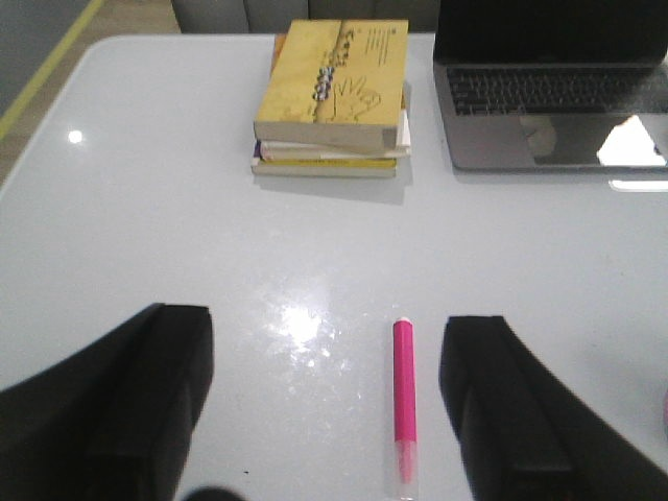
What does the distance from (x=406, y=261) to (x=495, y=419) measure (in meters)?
0.394

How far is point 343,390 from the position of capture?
391mm

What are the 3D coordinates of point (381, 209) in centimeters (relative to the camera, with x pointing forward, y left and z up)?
(51.2, -4.7, 1.8)

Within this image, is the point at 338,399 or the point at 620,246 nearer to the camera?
the point at 338,399

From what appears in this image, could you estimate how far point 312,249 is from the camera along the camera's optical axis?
1.573 ft

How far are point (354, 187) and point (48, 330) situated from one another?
0.306 m

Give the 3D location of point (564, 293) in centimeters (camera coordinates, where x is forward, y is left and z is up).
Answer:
(44.5, -19.8, -5.7)

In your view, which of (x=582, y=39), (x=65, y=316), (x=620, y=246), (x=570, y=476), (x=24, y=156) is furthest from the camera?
(x=582, y=39)

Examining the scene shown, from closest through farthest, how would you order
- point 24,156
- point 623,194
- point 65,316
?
point 65,316, point 623,194, point 24,156

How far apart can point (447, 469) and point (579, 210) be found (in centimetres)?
28.9

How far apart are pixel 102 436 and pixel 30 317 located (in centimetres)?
42.7

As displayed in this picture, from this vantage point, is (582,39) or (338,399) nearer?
(338,399)

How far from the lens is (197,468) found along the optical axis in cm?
35.5

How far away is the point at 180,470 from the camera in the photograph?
0.297 ft

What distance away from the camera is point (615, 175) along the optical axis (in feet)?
1.762

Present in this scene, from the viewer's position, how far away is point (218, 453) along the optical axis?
1.187 feet

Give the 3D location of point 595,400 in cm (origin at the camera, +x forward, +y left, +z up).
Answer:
(38.4, -19.4, -12.9)

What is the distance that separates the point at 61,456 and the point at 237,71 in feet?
2.158

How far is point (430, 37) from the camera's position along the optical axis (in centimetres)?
72.9

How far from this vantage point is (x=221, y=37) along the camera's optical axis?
733mm

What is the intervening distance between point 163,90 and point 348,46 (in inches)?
9.50

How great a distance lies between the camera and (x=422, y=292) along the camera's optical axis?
0.447 meters

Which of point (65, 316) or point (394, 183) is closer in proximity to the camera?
point (65, 316)
